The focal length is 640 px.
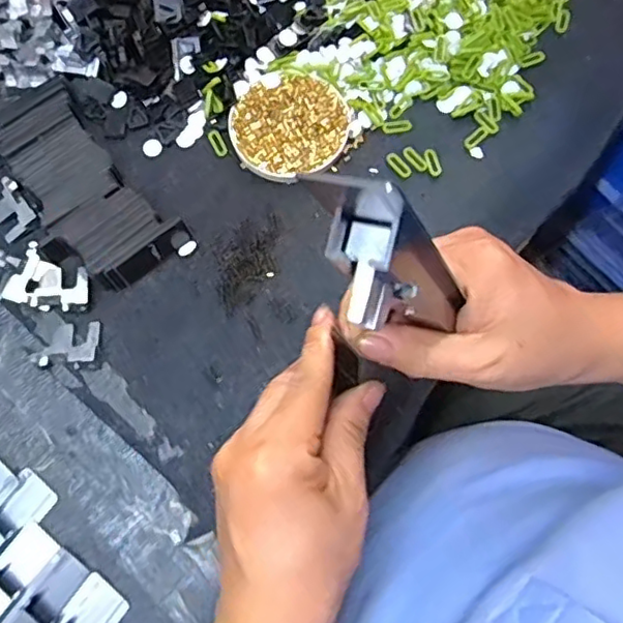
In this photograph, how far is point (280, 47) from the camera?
40.0 cm

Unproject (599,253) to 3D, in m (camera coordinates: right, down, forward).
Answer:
(0.277, -0.062, 0.635)

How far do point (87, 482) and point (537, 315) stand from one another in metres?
0.249

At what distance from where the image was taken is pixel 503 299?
0.270m

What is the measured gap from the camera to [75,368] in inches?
14.68

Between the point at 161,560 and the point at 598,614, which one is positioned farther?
the point at 161,560

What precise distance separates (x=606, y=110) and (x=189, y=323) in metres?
0.304

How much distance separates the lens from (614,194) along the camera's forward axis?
56.1 cm

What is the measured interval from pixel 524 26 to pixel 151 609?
0.415m

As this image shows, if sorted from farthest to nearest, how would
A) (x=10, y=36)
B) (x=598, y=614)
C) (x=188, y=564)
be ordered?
(x=10, y=36) > (x=188, y=564) > (x=598, y=614)

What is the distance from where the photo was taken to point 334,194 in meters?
0.400

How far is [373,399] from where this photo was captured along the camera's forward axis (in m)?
0.295

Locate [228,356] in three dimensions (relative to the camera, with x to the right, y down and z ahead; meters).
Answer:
(-0.049, 0.023, 0.377)

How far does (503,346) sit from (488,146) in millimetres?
185

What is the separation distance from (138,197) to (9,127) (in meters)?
0.096

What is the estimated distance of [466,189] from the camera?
40.5 cm

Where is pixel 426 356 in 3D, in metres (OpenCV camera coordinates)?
(0.047, 0.016, 0.278)

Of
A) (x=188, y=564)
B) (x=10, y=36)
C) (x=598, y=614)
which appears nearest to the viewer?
(x=598, y=614)

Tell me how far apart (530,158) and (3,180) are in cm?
33.6

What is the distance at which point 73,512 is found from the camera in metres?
0.357

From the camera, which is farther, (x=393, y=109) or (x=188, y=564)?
(x=393, y=109)

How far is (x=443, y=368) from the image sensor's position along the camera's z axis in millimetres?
278

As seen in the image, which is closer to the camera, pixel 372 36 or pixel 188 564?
pixel 188 564
